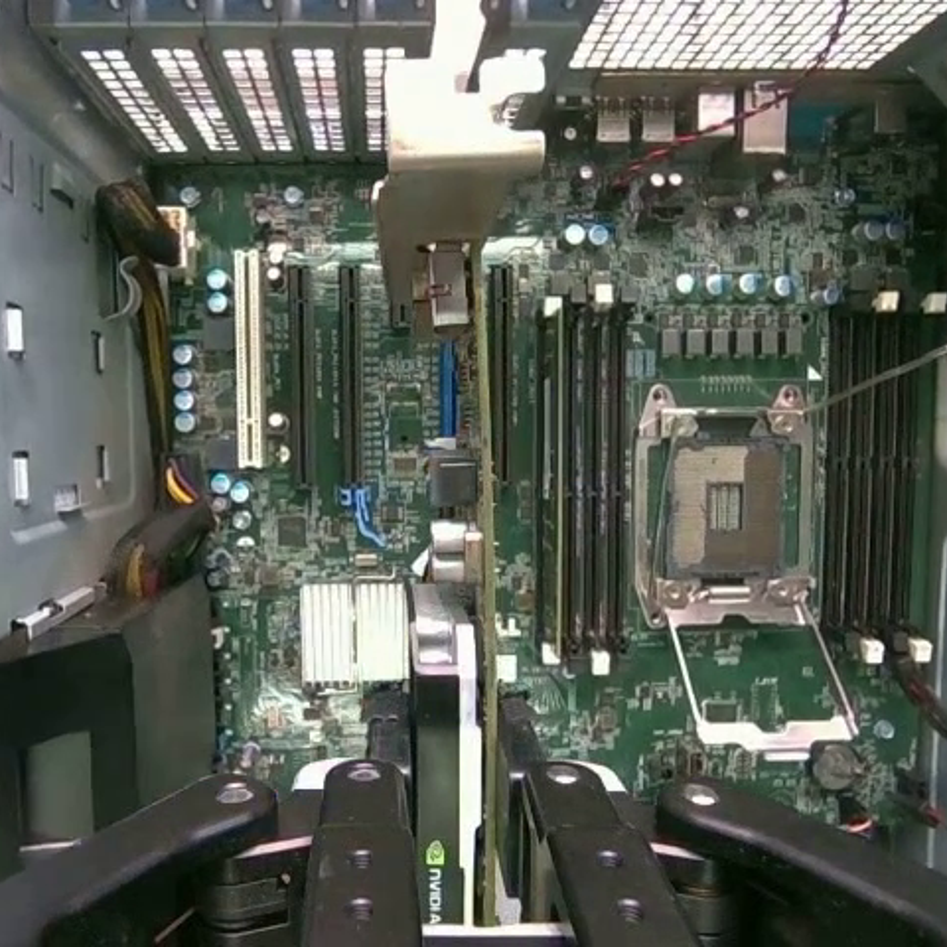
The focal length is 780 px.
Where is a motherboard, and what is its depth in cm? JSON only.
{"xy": [691, 310], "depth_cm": 32.1}
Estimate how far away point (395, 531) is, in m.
0.324
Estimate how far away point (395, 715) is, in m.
0.142
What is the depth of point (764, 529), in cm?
32.6
